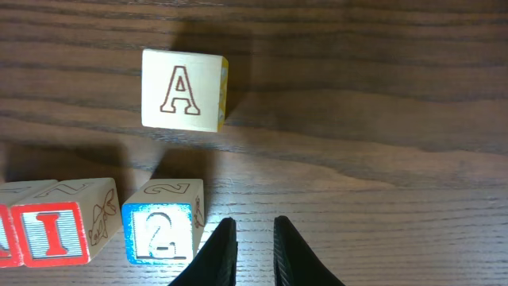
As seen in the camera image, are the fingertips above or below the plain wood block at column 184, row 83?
The fingertips appear below the plain wood block at column 184, row 83 in the camera image.
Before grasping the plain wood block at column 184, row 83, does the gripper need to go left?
Yes.
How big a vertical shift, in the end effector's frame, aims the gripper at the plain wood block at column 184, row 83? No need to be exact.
Move 5 centimeters up.
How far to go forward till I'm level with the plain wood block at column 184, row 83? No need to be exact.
3 centimeters from the fingertips.
